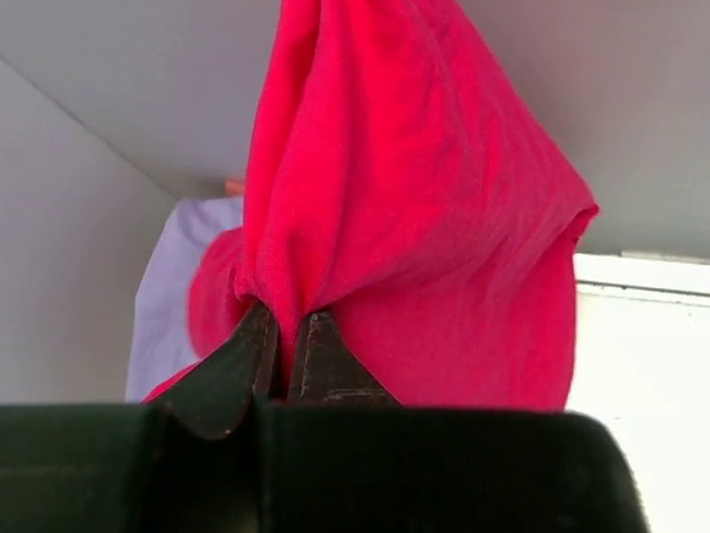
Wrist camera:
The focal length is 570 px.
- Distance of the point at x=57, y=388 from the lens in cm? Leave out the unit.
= 42.4
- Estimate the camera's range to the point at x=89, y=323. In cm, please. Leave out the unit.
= 44.8
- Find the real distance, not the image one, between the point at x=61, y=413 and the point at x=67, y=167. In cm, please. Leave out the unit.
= 43.4
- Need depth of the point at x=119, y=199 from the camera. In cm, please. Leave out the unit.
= 46.7
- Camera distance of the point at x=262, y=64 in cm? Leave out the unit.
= 30.3
